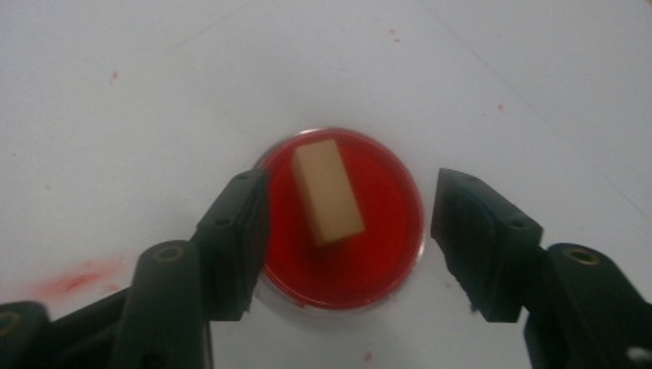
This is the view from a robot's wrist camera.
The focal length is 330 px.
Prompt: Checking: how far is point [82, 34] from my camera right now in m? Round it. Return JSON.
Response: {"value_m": 0.15}

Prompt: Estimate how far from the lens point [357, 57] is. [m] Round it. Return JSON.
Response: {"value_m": 0.18}

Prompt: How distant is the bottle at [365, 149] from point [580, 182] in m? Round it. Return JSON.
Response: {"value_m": null}

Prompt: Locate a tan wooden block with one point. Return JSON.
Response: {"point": [326, 189]}

